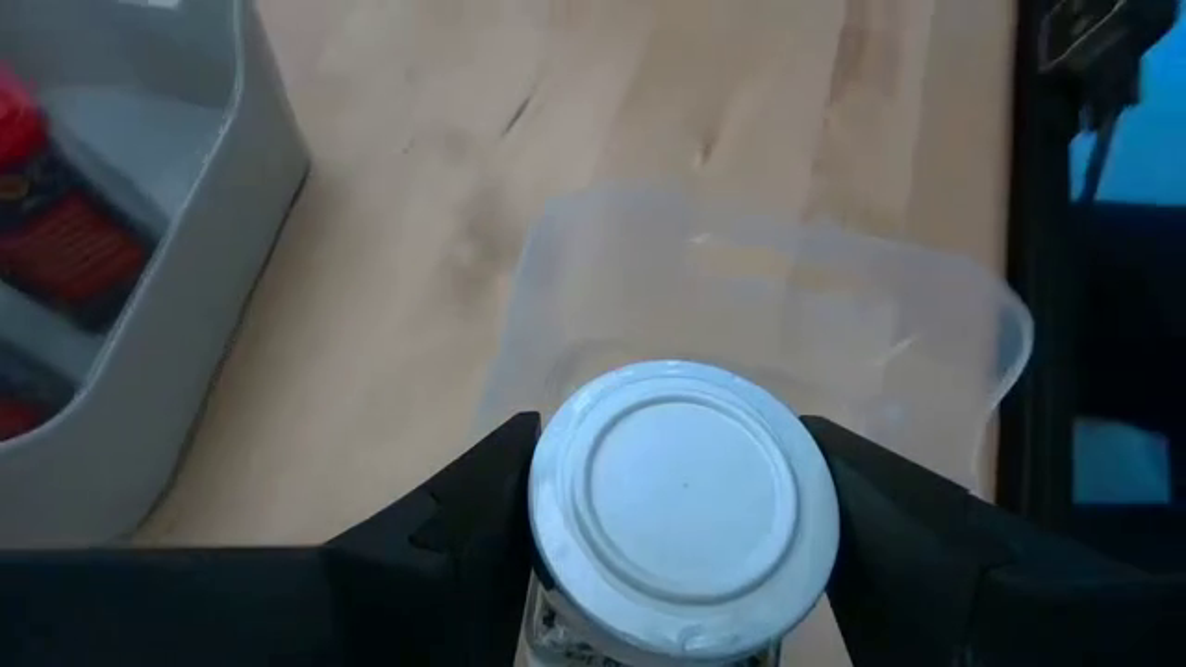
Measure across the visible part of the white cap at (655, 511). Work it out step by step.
Physical size ~ 4.1 cm
Endpoints: (530, 511), (836, 511)
Apparent size = 836 - 530 = 306 px
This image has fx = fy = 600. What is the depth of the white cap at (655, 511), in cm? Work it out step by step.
Distance from the camera = focal length * physical size / apparent size = 600 * 4.1 / 306 = 8.0 cm
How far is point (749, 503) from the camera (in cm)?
8.0
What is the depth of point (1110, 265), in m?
0.261
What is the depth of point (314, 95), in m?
0.271
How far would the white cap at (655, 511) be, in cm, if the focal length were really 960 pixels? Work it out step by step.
Distance from the camera = focal length * physical size / apparent size = 960 * 4.1 / 306 = 12.9 cm
